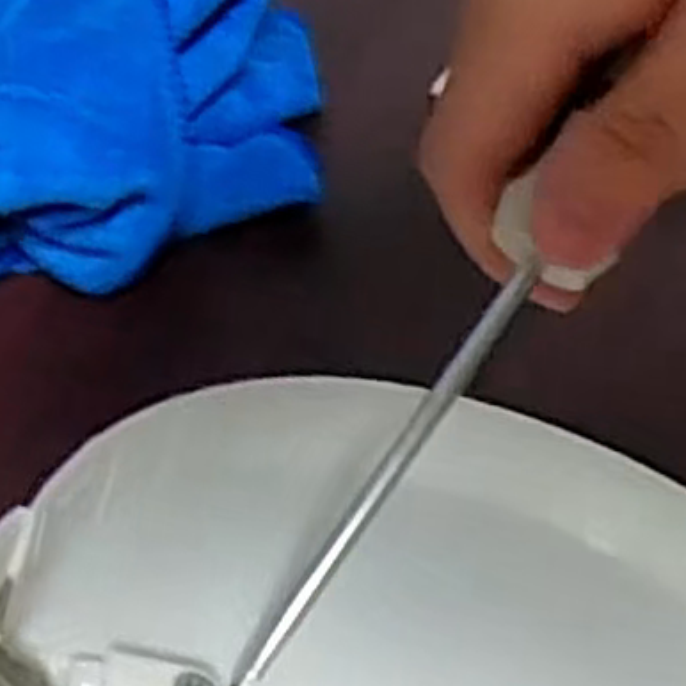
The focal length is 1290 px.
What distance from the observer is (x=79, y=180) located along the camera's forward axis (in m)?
0.379

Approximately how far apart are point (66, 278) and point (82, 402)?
49 mm

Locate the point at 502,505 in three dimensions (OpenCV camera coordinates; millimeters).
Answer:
(38, 39, 312)

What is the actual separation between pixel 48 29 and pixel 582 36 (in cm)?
22.6

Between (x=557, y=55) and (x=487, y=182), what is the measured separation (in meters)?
0.030

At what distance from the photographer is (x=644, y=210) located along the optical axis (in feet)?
0.731

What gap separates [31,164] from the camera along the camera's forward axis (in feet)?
1.223

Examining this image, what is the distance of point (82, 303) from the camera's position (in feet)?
1.362

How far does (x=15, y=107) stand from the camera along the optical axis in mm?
372

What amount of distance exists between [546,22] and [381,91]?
30.4 centimetres

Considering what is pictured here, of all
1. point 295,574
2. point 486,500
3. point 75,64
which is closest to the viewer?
point 295,574

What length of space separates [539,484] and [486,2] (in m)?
0.130

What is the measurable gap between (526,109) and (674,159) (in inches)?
1.09

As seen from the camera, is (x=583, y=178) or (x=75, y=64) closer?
(x=583, y=178)

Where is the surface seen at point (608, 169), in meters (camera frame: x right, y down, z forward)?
(0.044, -0.029, 0.219)

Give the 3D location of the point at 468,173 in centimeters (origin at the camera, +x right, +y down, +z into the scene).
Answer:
(2.3, -3.1, 24.2)

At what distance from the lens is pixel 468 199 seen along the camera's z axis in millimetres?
245

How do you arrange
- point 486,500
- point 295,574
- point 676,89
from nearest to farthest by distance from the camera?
point 676,89, point 295,574, point 486,500

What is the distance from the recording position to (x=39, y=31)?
395 mm

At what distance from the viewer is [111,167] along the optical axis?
1.254 ft

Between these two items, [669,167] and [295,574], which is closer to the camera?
[669,167]

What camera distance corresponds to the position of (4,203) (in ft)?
1.229
